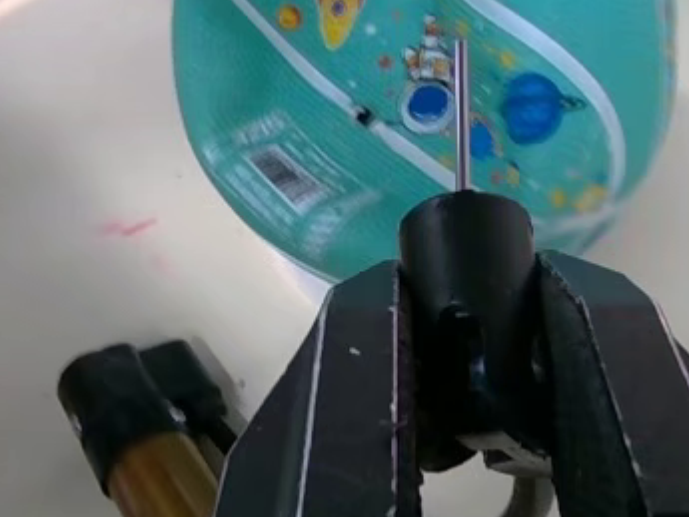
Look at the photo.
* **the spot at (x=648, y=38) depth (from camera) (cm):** 21.3
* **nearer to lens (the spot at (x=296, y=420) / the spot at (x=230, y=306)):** spot at (x=296, y=420)
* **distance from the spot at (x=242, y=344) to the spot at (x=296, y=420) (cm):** 22.4
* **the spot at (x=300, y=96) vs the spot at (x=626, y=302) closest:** spot at (x=626, y=302)
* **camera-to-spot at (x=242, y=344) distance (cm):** 29.0
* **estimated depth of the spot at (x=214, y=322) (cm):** 29.7
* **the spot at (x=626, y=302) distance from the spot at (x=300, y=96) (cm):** 20.5
